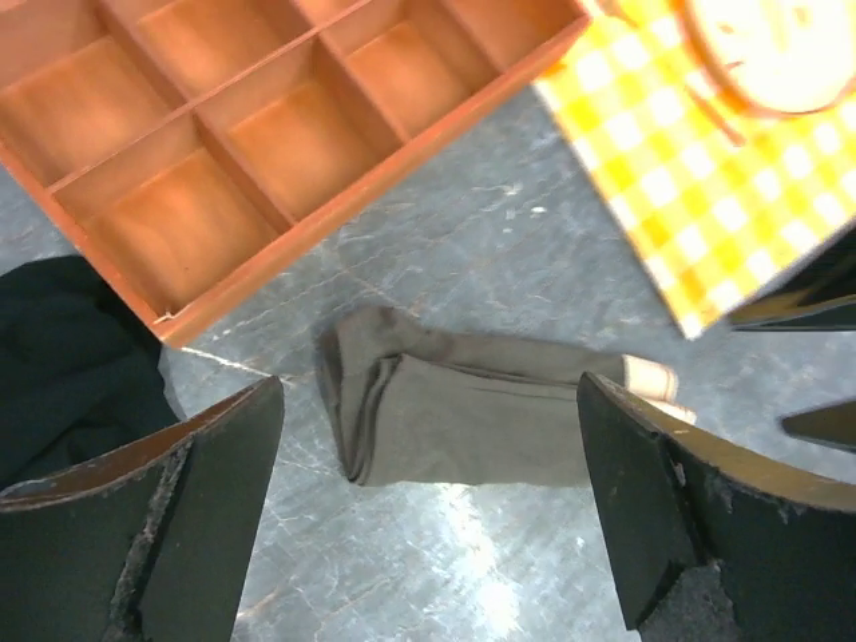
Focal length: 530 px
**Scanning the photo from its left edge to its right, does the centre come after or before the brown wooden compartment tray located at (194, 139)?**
after

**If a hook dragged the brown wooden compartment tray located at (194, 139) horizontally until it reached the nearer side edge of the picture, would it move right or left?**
left

